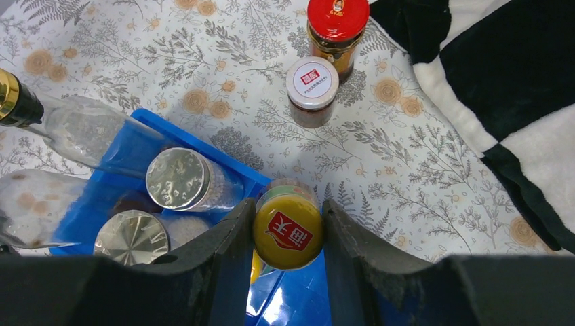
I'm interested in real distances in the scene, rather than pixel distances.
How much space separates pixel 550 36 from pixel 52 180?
18.13 inches

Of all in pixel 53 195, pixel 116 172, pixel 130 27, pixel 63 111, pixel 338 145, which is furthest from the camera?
pixel 130 27

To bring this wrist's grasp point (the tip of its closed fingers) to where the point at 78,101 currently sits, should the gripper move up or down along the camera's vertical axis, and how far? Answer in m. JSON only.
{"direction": "up", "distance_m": 0.070}

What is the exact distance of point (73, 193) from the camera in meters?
0.27

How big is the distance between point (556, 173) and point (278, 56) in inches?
14.64

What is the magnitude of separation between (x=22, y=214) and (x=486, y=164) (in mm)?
501

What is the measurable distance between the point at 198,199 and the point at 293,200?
166mm

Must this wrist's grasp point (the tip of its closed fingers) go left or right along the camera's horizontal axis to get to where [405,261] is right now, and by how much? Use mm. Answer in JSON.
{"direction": "right", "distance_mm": 29}

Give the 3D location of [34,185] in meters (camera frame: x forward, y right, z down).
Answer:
(0.234, -0.206, 0.015)

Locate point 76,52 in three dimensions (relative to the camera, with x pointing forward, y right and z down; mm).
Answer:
(475, -351, -186)

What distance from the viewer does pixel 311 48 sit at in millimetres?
363

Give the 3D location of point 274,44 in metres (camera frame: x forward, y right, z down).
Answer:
(0.455, -0.024, -0.190)

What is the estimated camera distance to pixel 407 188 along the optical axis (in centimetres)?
40.6

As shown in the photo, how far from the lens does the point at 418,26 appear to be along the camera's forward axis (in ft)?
1.37

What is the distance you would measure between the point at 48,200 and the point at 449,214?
44.6 centimetres

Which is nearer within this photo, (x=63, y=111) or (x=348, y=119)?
(x=63, y=111)

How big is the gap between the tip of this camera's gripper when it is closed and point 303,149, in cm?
27.9

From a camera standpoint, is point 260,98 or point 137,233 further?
point 260,98

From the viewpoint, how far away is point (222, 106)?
0.44 m

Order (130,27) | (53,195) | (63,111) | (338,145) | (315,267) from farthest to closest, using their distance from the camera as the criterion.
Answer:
(130,27) → (338,145) → (315,267) → (53,195) → (63,111)

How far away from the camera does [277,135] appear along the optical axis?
0.43 meters

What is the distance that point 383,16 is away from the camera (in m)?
0.44

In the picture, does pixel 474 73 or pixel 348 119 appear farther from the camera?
pixel 348 119

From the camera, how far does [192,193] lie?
26.6 centimetres

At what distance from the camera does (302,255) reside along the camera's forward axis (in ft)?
0.41

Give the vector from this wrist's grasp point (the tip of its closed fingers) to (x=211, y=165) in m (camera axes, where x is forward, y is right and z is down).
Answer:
(0.148, -0.079, -0.019)

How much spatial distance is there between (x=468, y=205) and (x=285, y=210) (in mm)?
367
